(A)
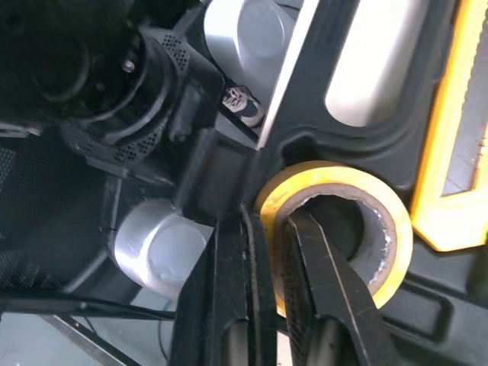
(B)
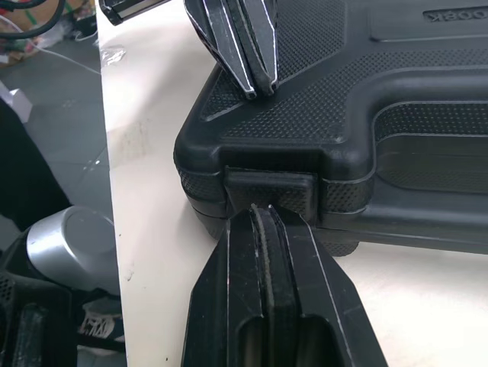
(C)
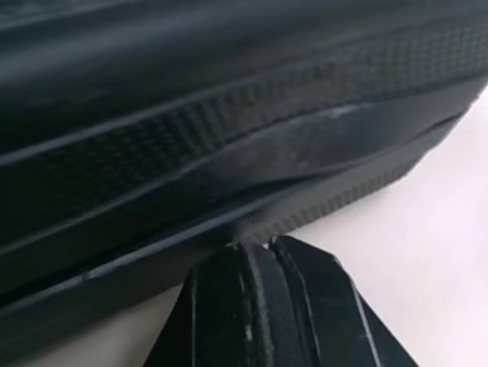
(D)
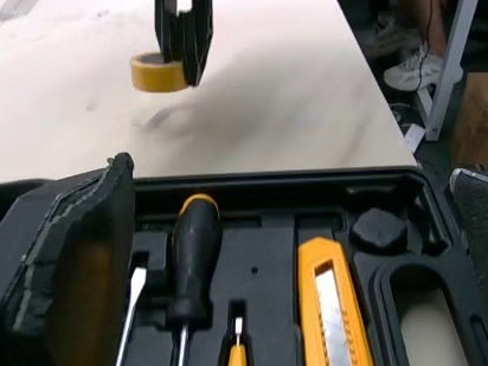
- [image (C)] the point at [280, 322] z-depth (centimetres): 7
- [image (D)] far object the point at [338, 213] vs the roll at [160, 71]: roll at [160, 71]
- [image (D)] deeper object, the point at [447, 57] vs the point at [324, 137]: point at [447, 57]
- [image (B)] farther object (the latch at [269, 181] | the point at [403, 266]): point at [403, 266]
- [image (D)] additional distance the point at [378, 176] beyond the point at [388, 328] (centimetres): 7
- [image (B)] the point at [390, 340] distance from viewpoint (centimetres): 11
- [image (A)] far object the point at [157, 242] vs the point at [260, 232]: point at [157, 242]
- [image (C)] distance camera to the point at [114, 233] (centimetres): 7
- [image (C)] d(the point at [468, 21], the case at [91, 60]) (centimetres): 5
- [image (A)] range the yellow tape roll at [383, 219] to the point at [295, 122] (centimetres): 5
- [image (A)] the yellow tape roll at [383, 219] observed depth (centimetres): 9
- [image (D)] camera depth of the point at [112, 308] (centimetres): 8
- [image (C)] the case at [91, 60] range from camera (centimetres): 5
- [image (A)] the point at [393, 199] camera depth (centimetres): 9
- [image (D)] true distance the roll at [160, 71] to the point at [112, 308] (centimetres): 26
